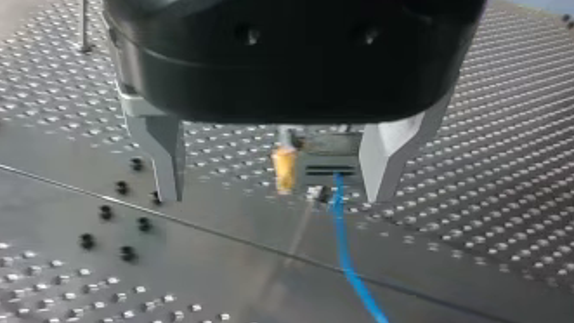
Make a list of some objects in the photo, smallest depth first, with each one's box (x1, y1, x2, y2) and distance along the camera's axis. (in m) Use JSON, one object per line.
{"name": "black bolt", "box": [80, 233, 95, 250], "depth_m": 0.370}
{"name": "black bolt", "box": [120, 247, 137, 262], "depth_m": 0.372}

